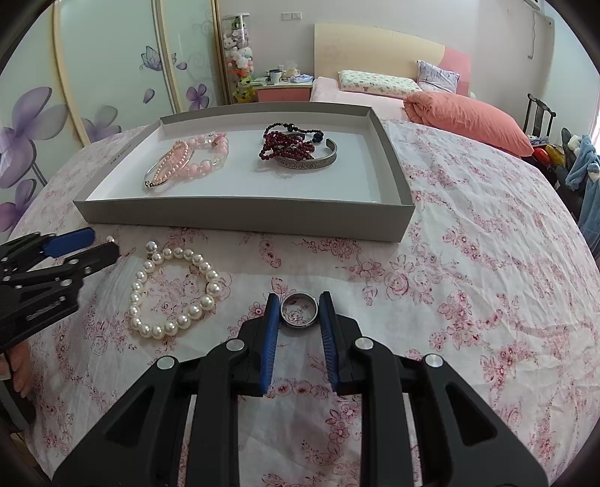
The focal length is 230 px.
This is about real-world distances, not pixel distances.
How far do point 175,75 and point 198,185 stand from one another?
5.250 feet

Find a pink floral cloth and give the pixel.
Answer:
(468, 262)

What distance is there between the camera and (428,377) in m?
0.054

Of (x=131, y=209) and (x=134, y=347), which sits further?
(x=131, y=209)

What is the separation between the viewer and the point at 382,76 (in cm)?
144.2

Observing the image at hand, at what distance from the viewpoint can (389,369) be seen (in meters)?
0.060

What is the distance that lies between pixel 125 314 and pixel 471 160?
423 millimetres

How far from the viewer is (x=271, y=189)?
196 mm

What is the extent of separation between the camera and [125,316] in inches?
4.77

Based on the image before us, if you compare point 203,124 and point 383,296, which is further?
point 203,124

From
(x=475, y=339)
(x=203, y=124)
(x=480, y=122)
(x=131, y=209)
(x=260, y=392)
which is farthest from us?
(x=480, y=122)

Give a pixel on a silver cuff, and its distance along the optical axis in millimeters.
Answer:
(309, 162), 207 millimeters

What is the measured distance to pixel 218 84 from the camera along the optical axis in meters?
1.704

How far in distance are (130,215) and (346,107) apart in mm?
281

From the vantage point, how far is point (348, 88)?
1.381 meters

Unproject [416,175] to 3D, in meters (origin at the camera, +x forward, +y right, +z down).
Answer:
(0.212, 0.121, -0.071)

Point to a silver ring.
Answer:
(299, 311)

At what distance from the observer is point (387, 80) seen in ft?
4.522

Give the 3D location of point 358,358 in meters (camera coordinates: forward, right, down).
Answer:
(0.070, 0.020, 0.039)

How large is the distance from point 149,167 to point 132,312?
0.209 m
